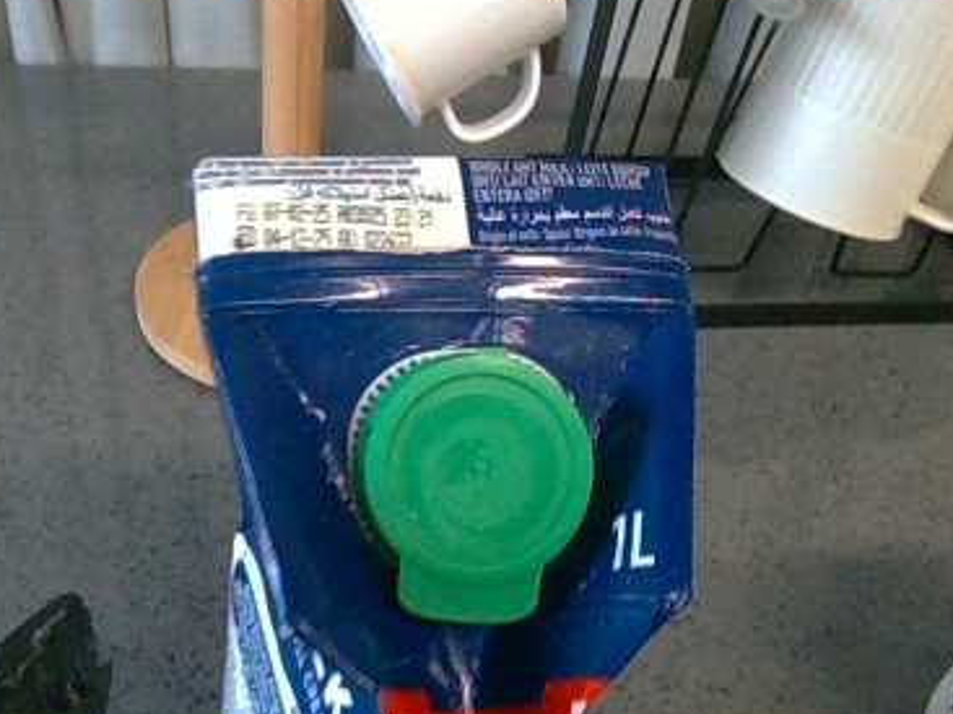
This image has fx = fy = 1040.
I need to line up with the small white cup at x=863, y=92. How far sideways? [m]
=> 0.159 right
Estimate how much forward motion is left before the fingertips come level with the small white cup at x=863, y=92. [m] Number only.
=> 0.316
